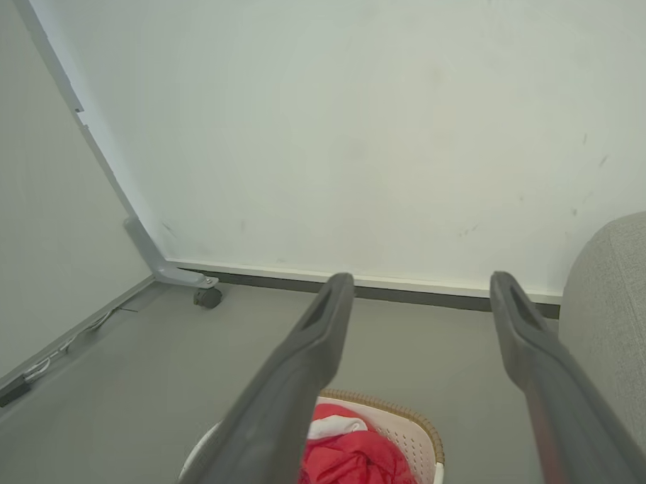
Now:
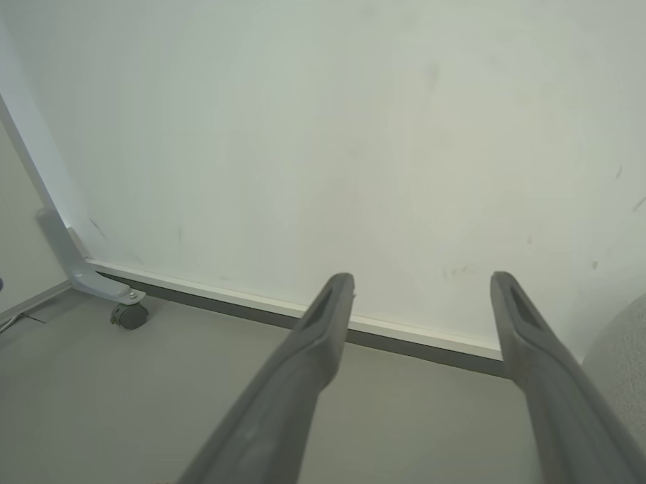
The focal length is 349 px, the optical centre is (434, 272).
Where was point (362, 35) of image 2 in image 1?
[378, 59]
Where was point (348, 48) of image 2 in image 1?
[369, 69]
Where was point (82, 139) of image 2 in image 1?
[155, 158]
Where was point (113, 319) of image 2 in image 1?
[196, 301]
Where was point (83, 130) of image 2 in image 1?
[155, 150]
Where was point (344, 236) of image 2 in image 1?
[376, 213]
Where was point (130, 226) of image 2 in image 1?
[199, 225]
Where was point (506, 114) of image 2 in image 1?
[491, 106]
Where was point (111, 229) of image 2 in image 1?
[182, 230]
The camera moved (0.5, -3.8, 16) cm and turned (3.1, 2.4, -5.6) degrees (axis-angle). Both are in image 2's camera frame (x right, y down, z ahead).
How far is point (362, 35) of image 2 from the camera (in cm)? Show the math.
Same point in image 1: (378, 59)
Lens distortion: small
Without the rotation = (378, 59) rotated by (-3.1, -2.4, 5.6) degrees = (385, 78)
Disparity in y = 78 - 35 = 43 px
Pixels from centre = 78 - 272 = -194 px
Depth = (focal length × move down - pixels from centre × move ahead) / disparity = (349 × (-3.8) - (-194) × 16) / 43 = (-1326.2 - (-3104)) / 43 = 1777.8 / 43 = 41.3 cm
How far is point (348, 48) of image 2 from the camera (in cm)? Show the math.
Same point in image 1: (369, 69)
Lens distortion: small
Without the rotation = (369, 69) rotated by (-3.1, -2.4, 5.6) degrees = (375, 86)
Disparity in y = 86 - 48 = 38 px
Pixels from centre = 86 - 272 = -186 px
Depth = (focal length × move down - pixels from centre × move ahead) / disparity = (349 × (-3.8) - (-186) × 16) / 38 = (-1326.2 - (-2976)) / 38 = 1649.8 / 38 = 43.4 cm
